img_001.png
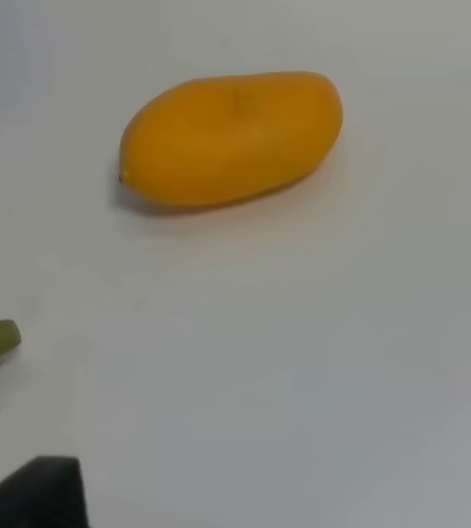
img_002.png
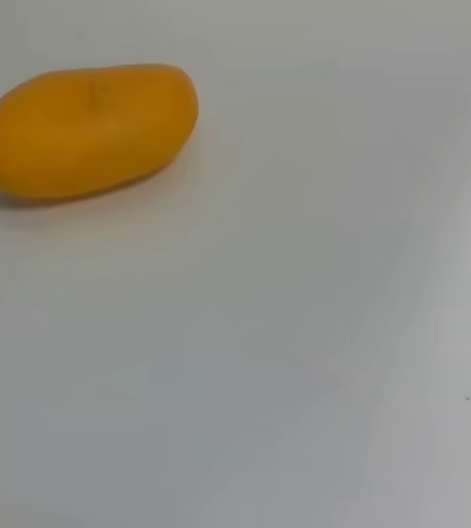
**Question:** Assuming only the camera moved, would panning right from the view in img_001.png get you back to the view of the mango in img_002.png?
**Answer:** yes

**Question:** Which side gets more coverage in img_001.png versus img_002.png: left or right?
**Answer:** left

